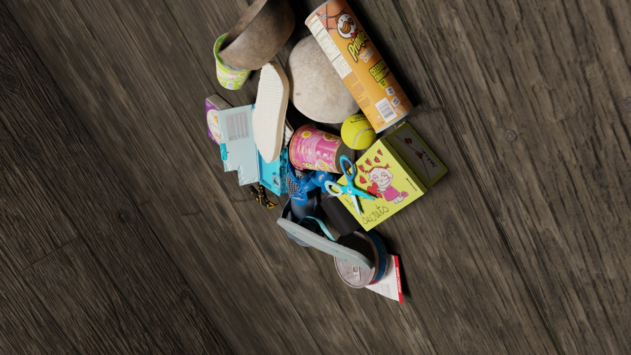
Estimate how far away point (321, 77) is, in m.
0.807
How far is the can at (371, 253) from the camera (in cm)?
103.4
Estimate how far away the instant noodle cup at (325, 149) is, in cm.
93.3
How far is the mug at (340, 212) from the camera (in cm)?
101.1
